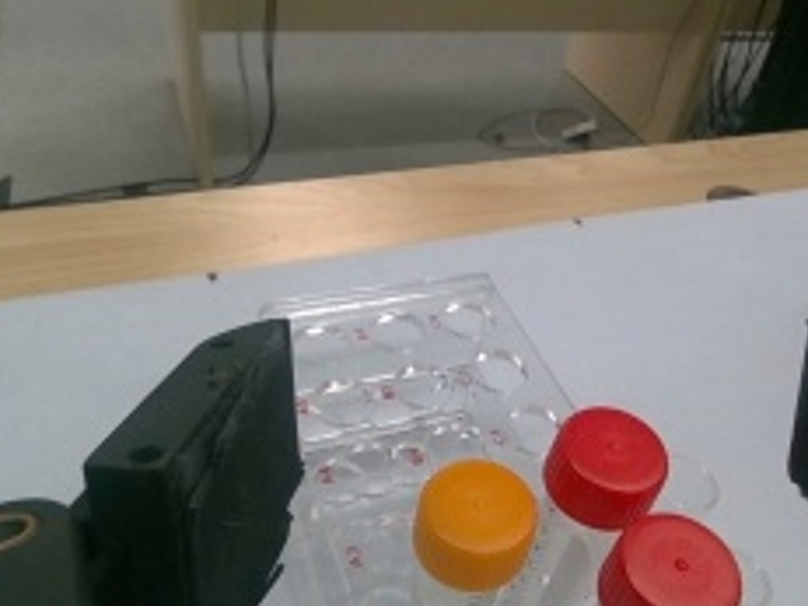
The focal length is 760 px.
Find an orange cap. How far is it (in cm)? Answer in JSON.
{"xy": [477, 506], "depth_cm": 13.0}
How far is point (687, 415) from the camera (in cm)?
32.8
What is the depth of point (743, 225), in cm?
45.1
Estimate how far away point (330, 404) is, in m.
0.212
